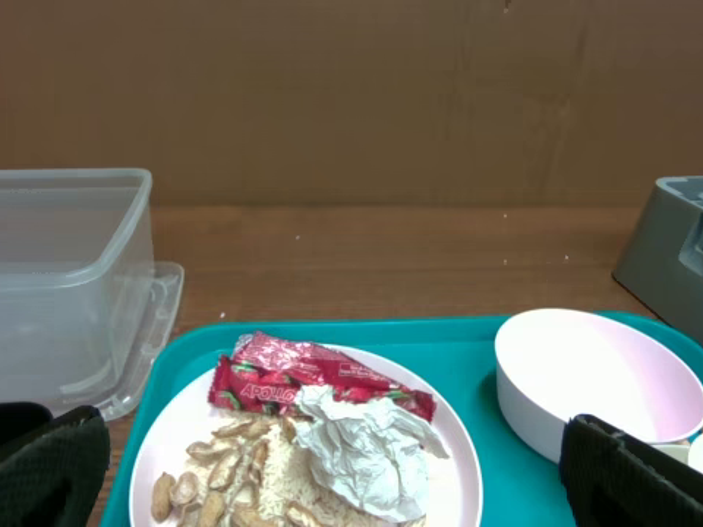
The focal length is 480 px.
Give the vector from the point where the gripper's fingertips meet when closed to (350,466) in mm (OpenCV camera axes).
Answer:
(3, 65, 136)

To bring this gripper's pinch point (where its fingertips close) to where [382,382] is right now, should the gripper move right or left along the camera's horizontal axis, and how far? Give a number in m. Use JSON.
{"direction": "right", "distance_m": 0.022}

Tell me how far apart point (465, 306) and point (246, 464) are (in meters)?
0.25

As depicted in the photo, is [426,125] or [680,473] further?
[426,125]

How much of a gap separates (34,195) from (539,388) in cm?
42.7

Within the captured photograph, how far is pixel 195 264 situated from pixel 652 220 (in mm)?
441

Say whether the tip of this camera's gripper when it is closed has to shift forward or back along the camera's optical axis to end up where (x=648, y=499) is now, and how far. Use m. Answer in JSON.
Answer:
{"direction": "back", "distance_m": 0.023}

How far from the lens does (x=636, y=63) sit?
0.57m

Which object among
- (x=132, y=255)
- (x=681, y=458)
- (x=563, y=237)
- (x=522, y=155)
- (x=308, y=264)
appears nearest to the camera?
(x=681, y=458)

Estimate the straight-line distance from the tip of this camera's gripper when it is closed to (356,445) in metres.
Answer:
0.15

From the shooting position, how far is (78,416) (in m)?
0.09

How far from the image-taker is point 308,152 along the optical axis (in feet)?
1.93

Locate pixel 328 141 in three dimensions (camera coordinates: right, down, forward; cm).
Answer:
(-2.8, -15.0, 58.4)

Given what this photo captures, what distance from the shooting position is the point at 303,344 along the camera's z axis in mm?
315

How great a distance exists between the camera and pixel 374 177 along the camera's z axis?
613 millimetres

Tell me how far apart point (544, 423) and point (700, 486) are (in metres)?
0.22

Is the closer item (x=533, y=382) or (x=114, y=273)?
(x=114, y=273)

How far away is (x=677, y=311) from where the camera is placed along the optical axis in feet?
1.38

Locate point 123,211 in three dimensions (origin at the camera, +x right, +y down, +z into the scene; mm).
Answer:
(-195, -44, 400)

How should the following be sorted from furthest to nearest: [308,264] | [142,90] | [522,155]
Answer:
[522,155]
[142,90]
[308,264]

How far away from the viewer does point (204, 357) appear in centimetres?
35.4

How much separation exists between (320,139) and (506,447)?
412 mm

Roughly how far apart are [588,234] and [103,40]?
0.60 meters

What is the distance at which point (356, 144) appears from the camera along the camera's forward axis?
58.9 centimetres

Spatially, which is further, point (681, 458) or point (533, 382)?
point (533, 382)

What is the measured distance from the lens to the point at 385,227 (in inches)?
22.46

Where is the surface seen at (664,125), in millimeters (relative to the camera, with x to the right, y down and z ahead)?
(401, -178, 617)
